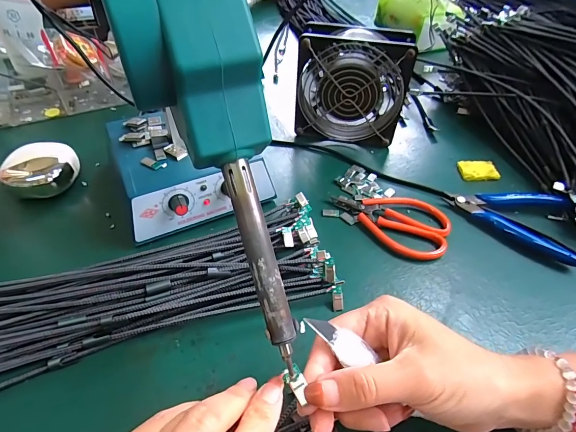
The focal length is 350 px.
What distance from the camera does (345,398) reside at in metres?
0.170

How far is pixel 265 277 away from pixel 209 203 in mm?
178

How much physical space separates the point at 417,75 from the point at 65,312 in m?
0.544

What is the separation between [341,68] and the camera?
1.221 ft

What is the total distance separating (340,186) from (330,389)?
0.239 m

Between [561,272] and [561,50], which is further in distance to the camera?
[561,50]

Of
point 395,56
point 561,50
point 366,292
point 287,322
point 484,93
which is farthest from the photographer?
point 484,93

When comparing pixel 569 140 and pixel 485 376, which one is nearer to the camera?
pixel 485 376

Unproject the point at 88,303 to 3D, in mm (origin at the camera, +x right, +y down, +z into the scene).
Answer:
(-148, 65, 263)

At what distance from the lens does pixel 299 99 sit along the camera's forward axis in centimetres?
40.7

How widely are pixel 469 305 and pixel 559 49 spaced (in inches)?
12.97

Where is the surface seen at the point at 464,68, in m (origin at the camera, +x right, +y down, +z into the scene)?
(0.236, -0.197, 0.472)

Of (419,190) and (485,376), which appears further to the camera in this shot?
(419,190)

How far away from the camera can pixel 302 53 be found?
0.367 metres

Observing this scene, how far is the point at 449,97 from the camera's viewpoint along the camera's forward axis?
0.502 metres

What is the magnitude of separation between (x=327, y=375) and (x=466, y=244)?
0.214 metres

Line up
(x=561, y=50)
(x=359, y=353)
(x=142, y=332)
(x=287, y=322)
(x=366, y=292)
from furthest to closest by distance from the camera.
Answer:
(x=561, y=50) > (x=366, y=292) > (x=142, y=332) > (x=359, y=353) > (x=287, y=322)

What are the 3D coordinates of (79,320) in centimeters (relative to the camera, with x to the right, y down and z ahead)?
(-15.0, 7.5, 25.4)

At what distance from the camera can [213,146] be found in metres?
0.152

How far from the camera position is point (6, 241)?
0.397 metres

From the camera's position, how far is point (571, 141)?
0.364 m

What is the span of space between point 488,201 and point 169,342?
1.076 feet

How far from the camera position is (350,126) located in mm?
416
